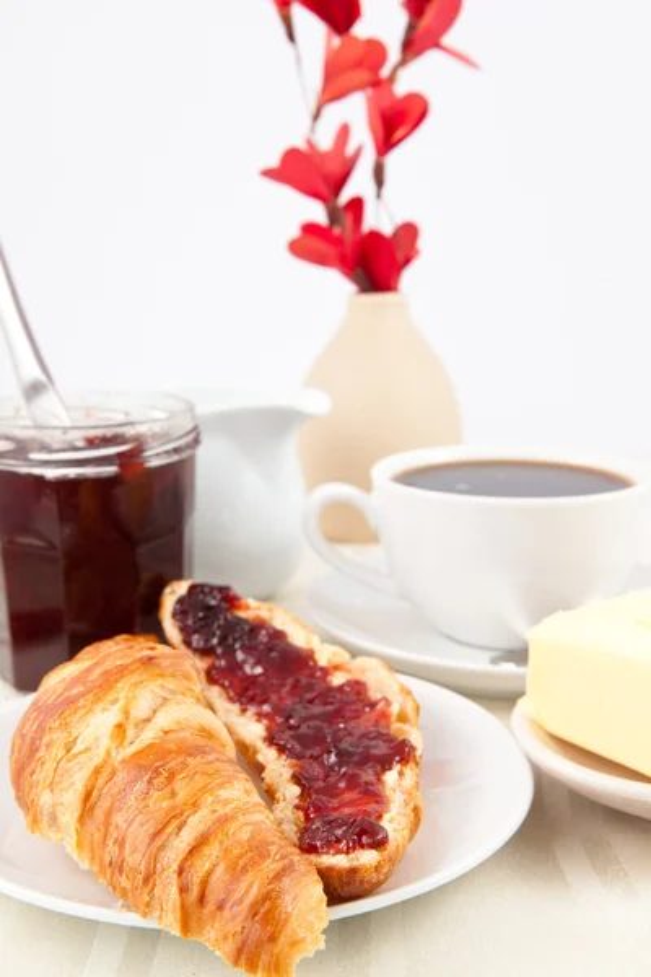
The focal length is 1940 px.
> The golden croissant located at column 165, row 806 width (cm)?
5.6 cm.
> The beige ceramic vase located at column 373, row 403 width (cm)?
7.2 cm.
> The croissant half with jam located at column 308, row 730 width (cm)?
5.3 cm.
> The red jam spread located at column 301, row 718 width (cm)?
3.4 cm.
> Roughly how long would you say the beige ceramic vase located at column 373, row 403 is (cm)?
11.7 cm.
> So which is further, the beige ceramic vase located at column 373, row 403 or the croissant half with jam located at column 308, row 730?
The beige ceramic vase.
